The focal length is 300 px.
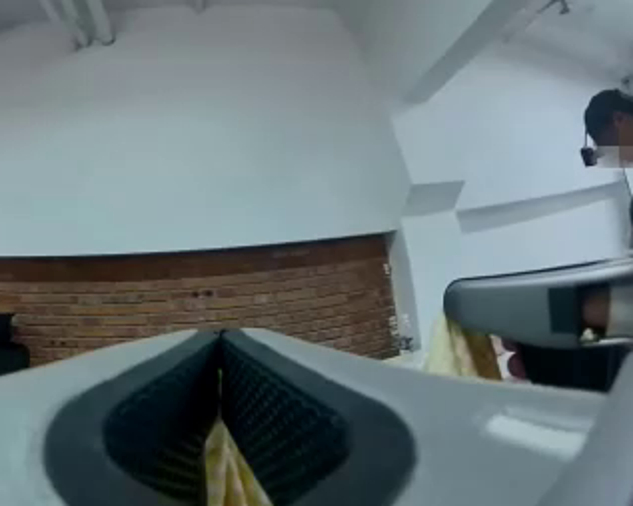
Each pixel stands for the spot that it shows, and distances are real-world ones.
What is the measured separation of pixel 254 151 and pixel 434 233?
1.148 m

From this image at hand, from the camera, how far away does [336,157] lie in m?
1.732

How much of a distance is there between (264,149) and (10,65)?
180.5 cm

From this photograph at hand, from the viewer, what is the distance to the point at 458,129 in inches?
75.12

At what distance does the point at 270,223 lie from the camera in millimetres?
1555

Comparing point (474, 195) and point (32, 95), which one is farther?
point (474, 195)

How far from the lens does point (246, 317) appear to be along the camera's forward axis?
1.600 metres

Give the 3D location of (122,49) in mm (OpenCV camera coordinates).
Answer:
(-1141, -1247, 1310)

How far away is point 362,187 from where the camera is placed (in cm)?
177.1

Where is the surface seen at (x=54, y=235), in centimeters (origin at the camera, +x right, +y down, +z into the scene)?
(-127.9, -3.1, 114.1)

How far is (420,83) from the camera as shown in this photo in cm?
156.0

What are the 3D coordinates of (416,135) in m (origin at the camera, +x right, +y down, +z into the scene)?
(0.596, -0.645, 1.684)

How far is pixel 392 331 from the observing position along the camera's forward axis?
1899 mm

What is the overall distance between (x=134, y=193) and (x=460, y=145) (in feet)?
6.412

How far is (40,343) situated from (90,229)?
0.711 meters

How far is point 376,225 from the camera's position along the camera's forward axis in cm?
177.5

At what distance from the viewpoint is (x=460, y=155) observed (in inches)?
70.82

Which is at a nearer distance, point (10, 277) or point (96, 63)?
point (10, 277)

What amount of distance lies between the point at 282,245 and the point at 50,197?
1299mm

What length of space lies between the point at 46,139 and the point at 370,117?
198.5 cm
